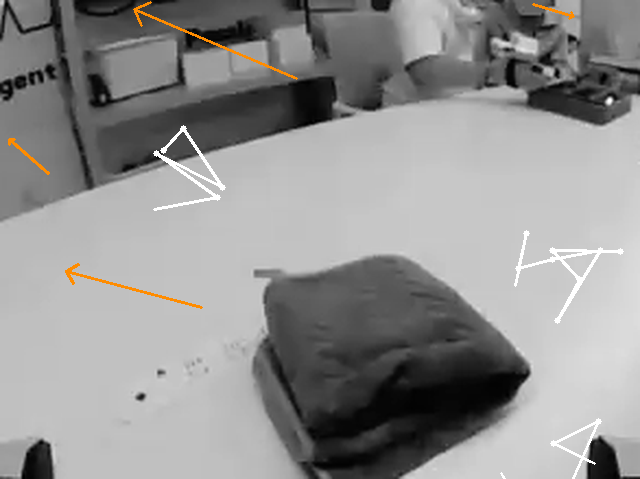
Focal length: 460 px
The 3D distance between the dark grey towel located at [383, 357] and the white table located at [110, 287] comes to 37.9 centimetres.
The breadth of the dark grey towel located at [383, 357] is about 18.3 centimetres.
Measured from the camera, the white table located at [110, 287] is 53.9 centimetres away.
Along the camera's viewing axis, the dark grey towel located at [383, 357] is 31.3 centimetres out.
